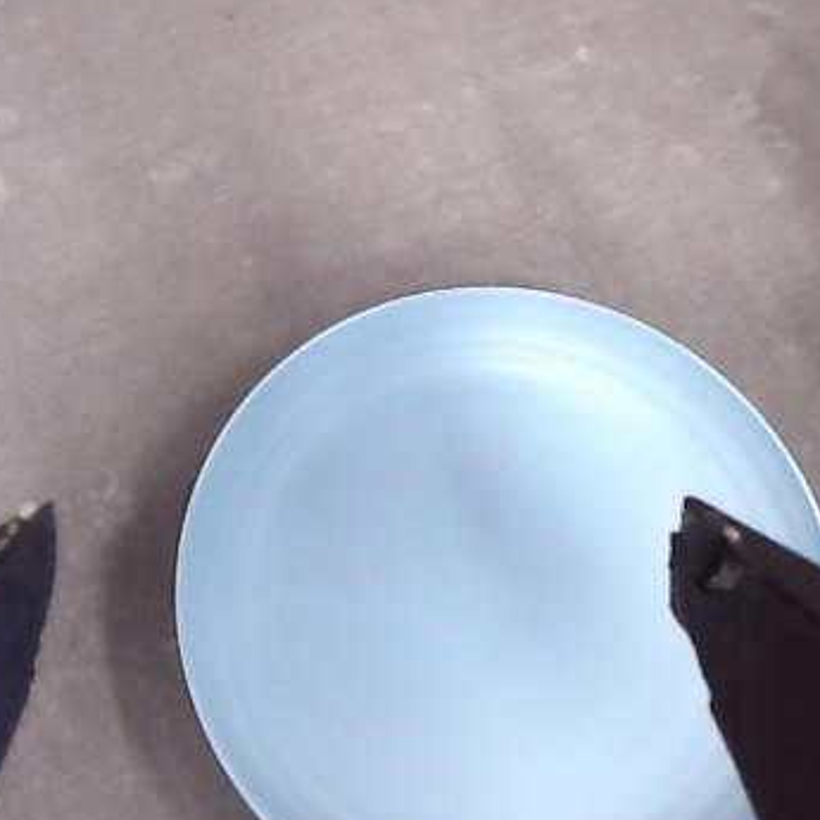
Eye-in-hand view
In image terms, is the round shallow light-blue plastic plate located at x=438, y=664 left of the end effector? nope
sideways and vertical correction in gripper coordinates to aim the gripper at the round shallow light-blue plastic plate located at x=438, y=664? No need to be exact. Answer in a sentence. It's 22 millimeters right and 150 millimeters down in the gripper's frame.
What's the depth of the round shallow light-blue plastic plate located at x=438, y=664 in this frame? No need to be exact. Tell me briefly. I'd estimate 341 millimeters.
